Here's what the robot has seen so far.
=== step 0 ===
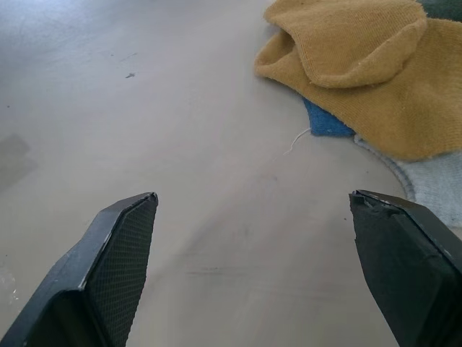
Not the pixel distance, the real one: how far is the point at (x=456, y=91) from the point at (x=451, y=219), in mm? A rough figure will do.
74 millimetres
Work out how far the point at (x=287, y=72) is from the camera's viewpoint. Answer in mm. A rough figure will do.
201 millimetres
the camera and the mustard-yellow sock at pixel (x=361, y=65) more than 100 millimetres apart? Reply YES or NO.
YES
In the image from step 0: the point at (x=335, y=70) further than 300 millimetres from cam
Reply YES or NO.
NO
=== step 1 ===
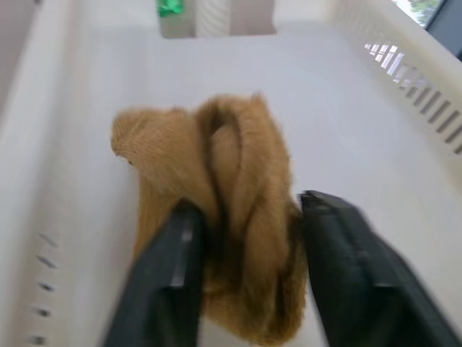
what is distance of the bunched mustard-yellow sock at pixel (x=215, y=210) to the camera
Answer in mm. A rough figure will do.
83 millimetres
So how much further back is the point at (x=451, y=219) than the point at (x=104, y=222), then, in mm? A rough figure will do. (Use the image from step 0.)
66 millimetres
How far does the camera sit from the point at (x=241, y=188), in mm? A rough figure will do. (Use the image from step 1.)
78 millimetres
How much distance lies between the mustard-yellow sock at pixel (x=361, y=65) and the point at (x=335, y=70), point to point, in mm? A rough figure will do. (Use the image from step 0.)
18 millimetres
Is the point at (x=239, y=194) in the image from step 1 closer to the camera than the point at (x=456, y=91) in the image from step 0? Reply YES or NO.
YES
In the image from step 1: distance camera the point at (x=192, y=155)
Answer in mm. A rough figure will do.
83 millimetres
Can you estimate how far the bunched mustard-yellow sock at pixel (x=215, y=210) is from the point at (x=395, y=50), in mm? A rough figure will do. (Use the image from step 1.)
220 millimetres
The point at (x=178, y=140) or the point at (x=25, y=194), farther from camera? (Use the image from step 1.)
the point at (x=25, y=194)
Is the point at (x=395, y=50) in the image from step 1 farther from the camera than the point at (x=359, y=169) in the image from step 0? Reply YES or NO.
YES
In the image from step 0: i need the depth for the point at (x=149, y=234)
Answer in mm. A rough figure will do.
93 millimetres
